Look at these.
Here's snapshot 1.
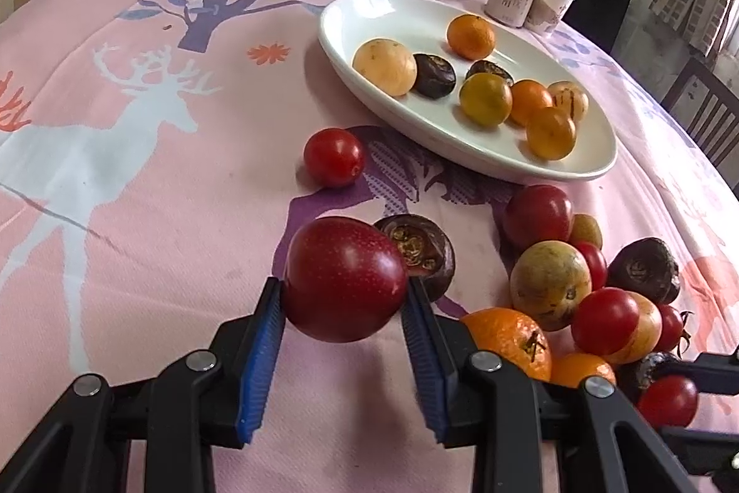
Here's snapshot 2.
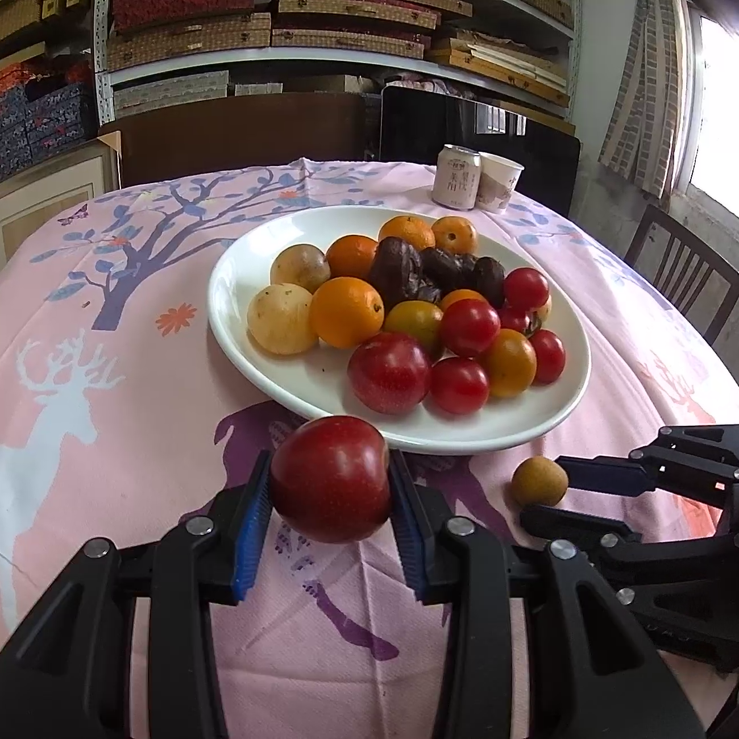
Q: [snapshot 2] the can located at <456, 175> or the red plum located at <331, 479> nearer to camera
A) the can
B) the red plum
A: B) the red plum
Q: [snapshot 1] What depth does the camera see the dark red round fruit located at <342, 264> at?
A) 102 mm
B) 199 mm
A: A) 102 mm
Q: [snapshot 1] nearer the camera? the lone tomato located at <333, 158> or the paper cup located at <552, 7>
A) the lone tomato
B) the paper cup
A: A) the lone tomato
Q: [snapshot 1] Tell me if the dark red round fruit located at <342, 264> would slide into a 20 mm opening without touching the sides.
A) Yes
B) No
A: B) No
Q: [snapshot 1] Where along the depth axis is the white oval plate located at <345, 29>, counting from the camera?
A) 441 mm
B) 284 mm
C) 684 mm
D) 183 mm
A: B) 284 mm
